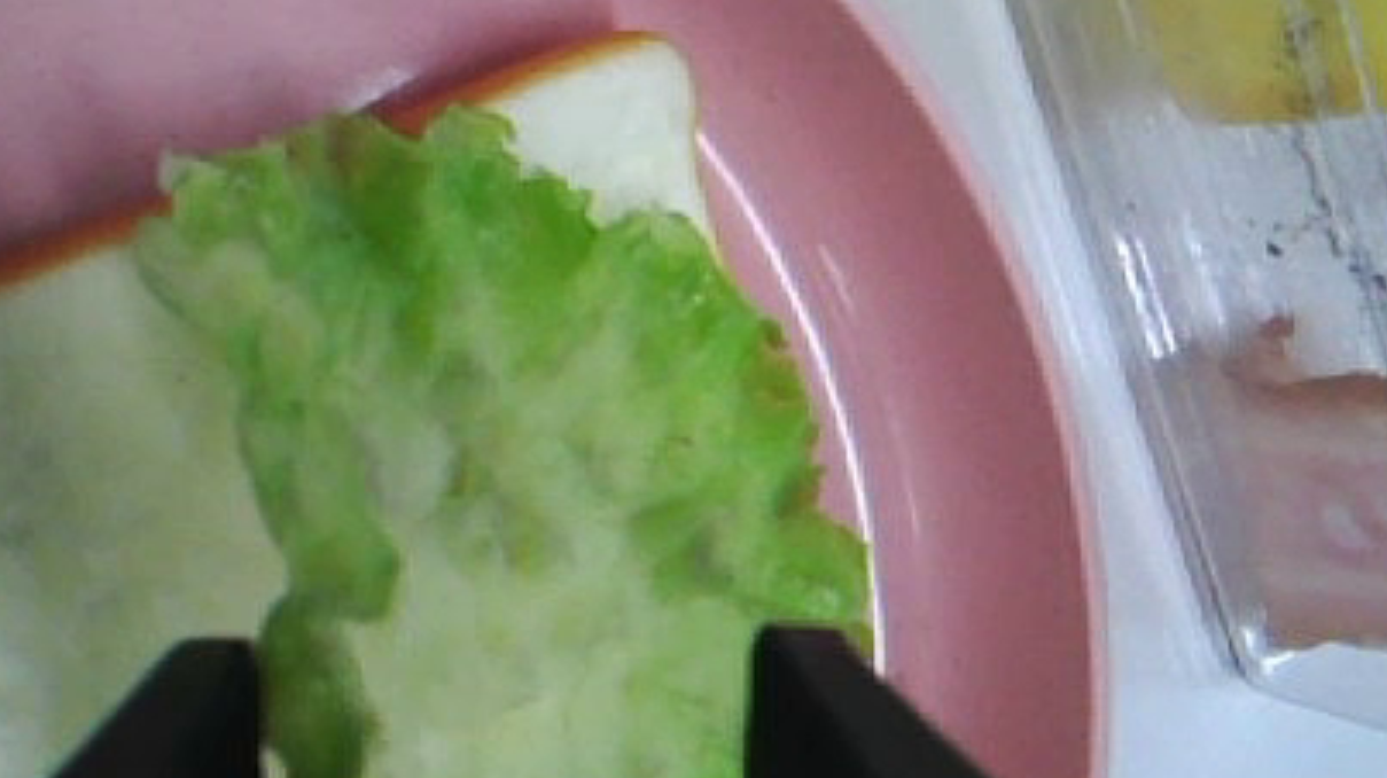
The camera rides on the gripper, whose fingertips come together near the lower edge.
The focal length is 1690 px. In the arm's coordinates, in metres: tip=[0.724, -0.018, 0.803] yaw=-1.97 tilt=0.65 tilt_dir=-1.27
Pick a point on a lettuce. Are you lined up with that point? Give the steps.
Lettuce: pixel (528, 432)
Going straight down, the gripper lands at: (243, 658)
Offset right in the image ≈ 0.030 m
Offset up in the image ≈ 0.021 m
Image right, in the arm's axes = (cos(yaw), sin(yaw)) = (cos(-1.97), sin(-1.97)) = (-0.389, -0.921)
Image up, in the arm's axes = (-sin(yaw), cos(yaw)) = (0.921, -0.389)
Move = offset right × image right + offset up × image up = 0.030 × (-0.389, -0.921) + 0.021 × (0.921, -0.389) = (0.008, -0.036) m
Goal = tip + move = (0.724, -0.018) + (0.008, -0.036) = (0.732, -0.054) m
Distance to move = √(0.008² + (-0.036)²) = 0.037 m
Lined up (within 0.02 m)? 0.037 ≥ 0.02, so no
